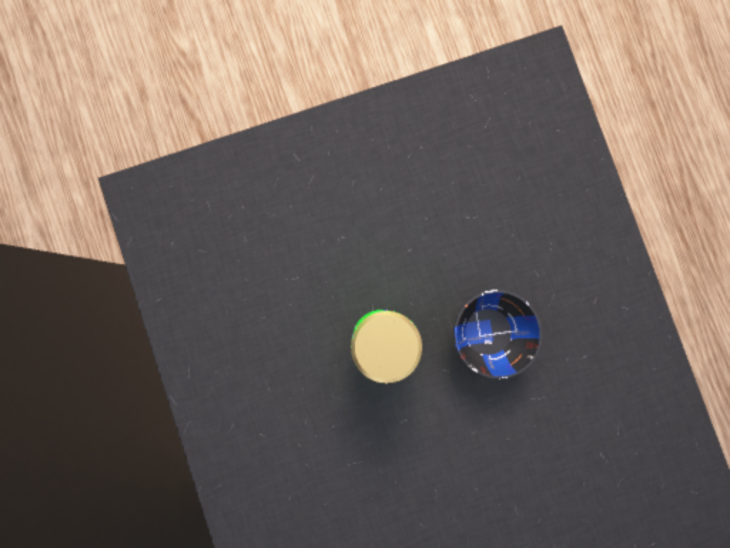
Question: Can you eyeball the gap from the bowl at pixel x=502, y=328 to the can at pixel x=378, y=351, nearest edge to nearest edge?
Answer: About 45 millimeters.

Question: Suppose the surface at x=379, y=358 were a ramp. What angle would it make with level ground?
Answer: About 0 deg.

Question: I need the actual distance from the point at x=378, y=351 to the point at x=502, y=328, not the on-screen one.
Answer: About 192 millimeters.

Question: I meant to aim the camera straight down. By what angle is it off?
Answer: About 4 deg.

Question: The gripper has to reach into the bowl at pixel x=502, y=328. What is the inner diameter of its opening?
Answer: About 97 millimeters.

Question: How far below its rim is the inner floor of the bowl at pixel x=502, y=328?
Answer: About 44 millimeters.

